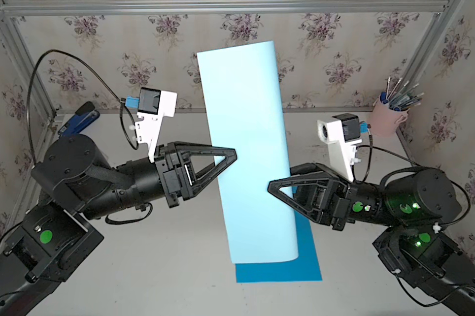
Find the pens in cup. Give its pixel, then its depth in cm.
(399, 97), 113.1 cm
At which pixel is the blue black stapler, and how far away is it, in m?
(83, 117), 1.163 m
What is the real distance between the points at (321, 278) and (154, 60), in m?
0.779
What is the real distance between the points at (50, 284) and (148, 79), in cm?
84.8
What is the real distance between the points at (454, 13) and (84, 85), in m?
1.110
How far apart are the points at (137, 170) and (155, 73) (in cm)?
76.6
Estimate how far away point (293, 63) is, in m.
1.146
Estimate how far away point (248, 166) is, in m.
0.505
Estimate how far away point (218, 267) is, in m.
0.883
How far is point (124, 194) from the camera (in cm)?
44.0
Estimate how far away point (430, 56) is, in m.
1.081
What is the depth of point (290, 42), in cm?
109.1
